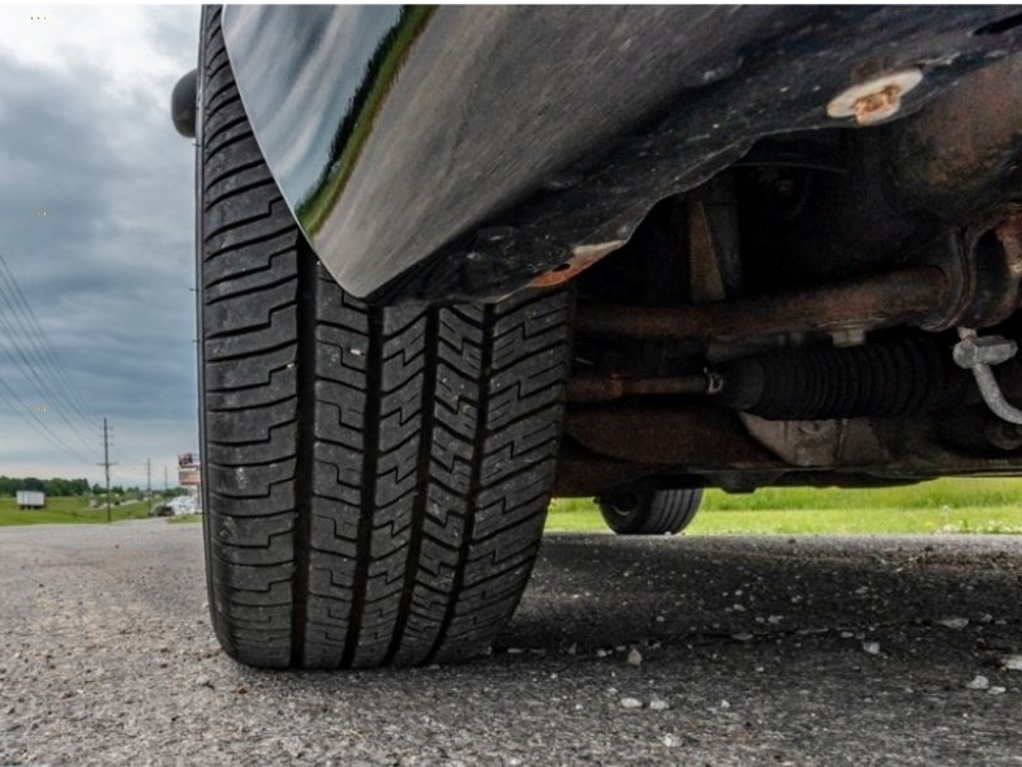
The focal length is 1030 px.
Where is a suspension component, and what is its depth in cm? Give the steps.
Pixel: (846, 381)
Endpoints: (724, 389), (963, 376)
Apparent size = sqrt((963 - 724)^2 + (389 - 376)^2) = 239 px
Actual size ≈ 18.5 cm
Distance = focal length * actual size / apparent size = 1030 * 18.5 / 239 = 79.7 cm
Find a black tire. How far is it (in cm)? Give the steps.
Pixel: (359, 436)
Endpoints: (202, 18), (442, 660)
Apparent size = sqrt((442 - 202)^2 + (660 - 18)^2) = 685 px
Actual size ≈ 46.3 cm
Distance = focal length * actual size / apparent size = 1030 * 46.3 / 685 = 69.6 cm
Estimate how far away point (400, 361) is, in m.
0.674
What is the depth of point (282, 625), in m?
0.753
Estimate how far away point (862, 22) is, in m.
0.382
